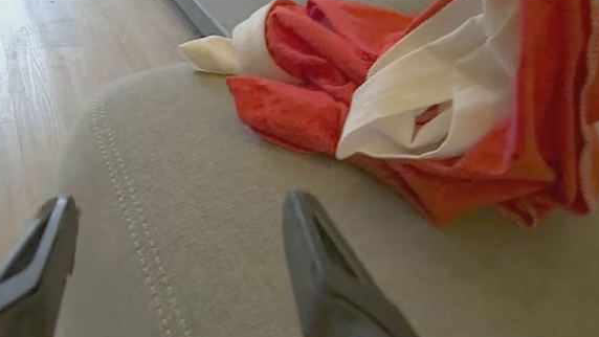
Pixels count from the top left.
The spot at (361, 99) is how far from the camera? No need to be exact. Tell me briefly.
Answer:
Approximately 11 inches.
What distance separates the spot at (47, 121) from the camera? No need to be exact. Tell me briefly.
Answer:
Close to 34 inches.
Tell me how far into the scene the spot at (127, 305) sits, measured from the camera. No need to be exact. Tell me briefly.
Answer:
Roughly 10 inches.
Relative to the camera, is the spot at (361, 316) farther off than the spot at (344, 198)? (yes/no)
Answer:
No
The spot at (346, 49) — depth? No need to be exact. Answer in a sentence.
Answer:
The spot at (346, 49) sits about 13 inches away.
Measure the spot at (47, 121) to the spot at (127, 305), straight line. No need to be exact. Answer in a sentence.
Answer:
They're about 28 inches apart.
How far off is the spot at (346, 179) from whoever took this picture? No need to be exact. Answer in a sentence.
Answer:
The spot at (346, 179) sits about 12 inches away.
